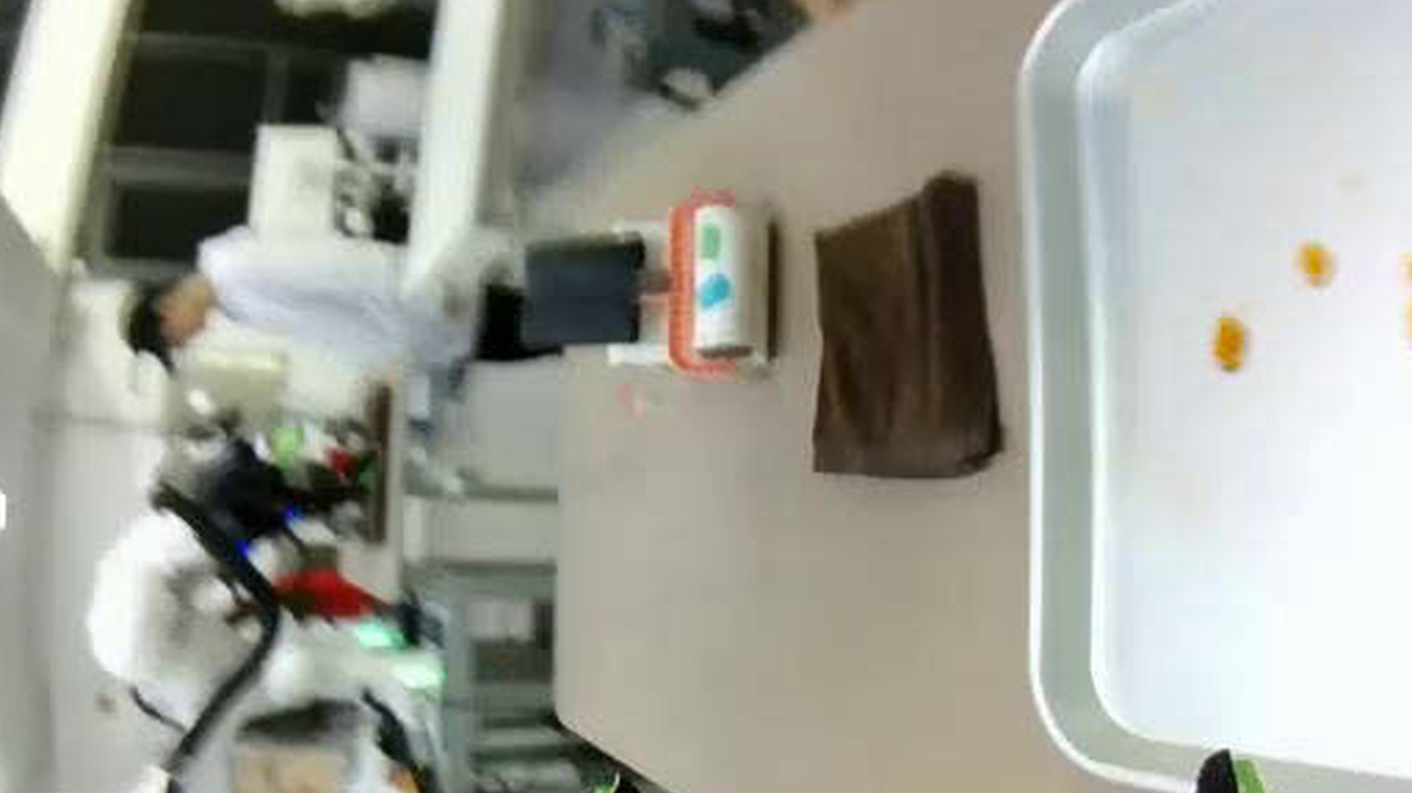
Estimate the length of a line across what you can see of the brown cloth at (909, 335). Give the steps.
Physical span ≈ 15.7 cm
Edges: (909, 200), (909, 476)
Span in the image = 476 − 200 = 276 px
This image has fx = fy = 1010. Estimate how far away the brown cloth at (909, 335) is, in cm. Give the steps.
Depth = focal length × physical span ÷ span in the image = 1010 × 15.7 ÷ 276 = 57.5 cm
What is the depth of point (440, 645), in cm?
226.9
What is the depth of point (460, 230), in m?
1.822
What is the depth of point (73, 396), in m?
4.759
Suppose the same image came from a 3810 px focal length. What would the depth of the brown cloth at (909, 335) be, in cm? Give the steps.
Depth = focal length × physical span ÷ span in the image = 3810 × 15.7 ÷ 276 = 216.7 cm
